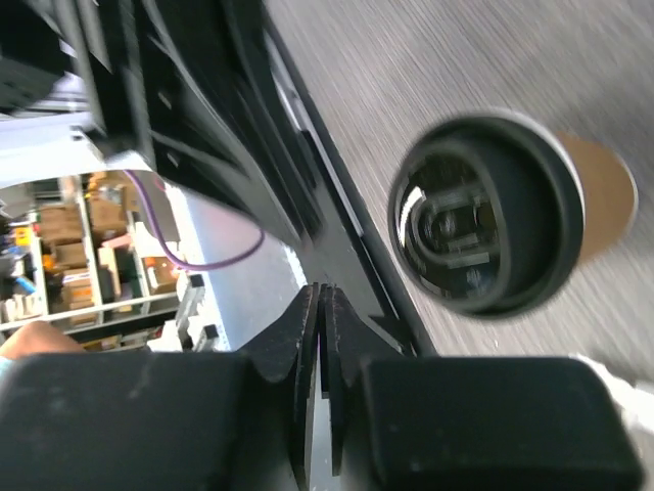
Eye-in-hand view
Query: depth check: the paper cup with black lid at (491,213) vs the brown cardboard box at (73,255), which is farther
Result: The brown cardboard box.
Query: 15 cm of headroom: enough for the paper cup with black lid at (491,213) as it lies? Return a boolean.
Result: True
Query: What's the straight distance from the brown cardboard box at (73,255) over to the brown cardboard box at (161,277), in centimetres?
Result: 70 cm.
